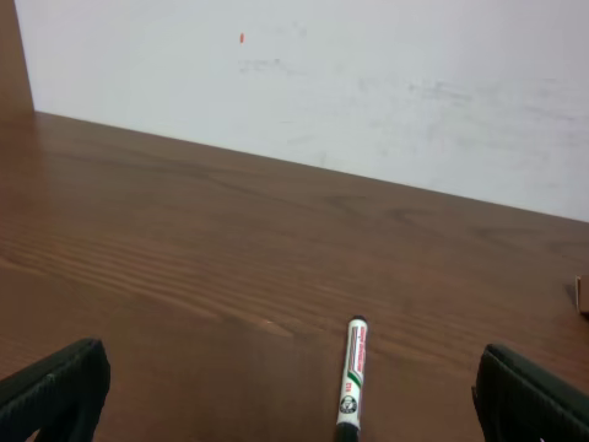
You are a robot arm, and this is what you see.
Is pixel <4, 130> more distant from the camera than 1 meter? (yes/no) No.
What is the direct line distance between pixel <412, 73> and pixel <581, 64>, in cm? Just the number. 19.9
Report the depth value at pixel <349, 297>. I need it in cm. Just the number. 37.9
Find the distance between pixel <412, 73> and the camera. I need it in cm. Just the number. 54.0
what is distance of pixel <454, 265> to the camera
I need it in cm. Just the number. 44.7
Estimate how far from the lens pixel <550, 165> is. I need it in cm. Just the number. 55.4
